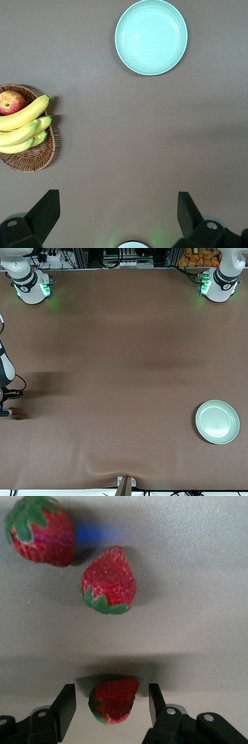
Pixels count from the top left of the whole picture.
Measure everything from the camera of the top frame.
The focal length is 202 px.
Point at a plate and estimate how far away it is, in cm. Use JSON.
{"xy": [151, 36], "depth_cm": 56.9}
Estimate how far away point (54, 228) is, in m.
0.720
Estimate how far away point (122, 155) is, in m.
0.651
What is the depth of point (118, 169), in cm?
66.2
